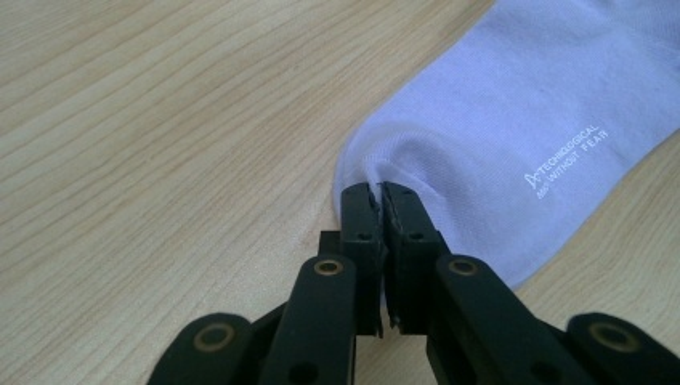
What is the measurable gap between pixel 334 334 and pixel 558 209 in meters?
0.097

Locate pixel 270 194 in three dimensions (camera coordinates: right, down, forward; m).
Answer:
(-0.025, 0.001, 0.128)

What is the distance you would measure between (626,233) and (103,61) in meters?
0.218

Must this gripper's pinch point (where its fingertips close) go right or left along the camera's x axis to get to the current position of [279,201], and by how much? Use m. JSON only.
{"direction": "left", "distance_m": 0.032}

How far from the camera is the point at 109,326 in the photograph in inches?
4.33

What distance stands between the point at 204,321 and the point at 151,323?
6.5cm

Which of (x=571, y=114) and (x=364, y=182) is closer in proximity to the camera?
(x=364, y=182)

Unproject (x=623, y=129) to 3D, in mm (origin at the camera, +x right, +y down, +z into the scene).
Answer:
(111, -24, 134)

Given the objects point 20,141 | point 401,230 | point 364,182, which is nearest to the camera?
point 401,230

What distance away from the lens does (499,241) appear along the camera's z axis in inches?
4.20

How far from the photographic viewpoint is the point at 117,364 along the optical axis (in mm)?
106

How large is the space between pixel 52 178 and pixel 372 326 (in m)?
0.126

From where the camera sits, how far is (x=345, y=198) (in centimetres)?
9.4

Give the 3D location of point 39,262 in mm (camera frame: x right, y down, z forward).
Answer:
(-100, 24, 115)

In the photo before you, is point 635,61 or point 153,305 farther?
point 635,61

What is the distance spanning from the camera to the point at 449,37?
0.156 meters

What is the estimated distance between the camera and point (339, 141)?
136 millimetres

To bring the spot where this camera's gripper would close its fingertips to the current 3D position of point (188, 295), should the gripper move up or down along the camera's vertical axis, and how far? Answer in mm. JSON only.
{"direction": "down", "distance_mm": 28}

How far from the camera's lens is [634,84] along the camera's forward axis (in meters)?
0.144

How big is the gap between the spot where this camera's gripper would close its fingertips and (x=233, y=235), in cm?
4.9

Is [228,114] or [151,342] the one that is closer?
[151,342]

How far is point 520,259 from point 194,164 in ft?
0.381

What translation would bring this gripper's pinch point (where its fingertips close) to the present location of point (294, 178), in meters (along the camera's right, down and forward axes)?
(-0.027, -0.012, 0.018)

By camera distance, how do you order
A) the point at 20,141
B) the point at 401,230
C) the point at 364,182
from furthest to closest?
the point at 20,141
the point at 364,182
the point at 401,230

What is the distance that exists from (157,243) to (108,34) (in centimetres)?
9.6

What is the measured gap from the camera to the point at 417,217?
0.274 feet

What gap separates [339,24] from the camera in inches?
6.11
